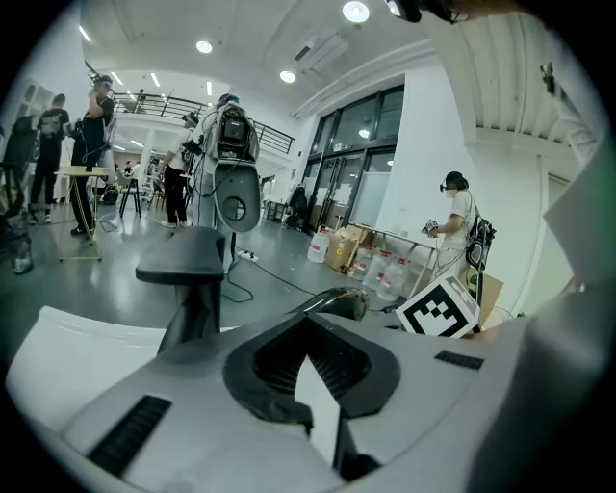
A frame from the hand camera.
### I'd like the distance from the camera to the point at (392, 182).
I'd estimate 2248 millimetres.

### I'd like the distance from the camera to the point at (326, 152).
I'd estimate 4334 millimetres.

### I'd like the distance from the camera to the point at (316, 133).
I'd estimate 5084 millimetres.

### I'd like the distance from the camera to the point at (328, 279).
I'd estimate 1758 millimetres.

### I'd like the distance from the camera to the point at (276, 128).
I'd estimate 5326 millimetres.

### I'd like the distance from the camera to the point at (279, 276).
I'd estimate 1481 millimetres.

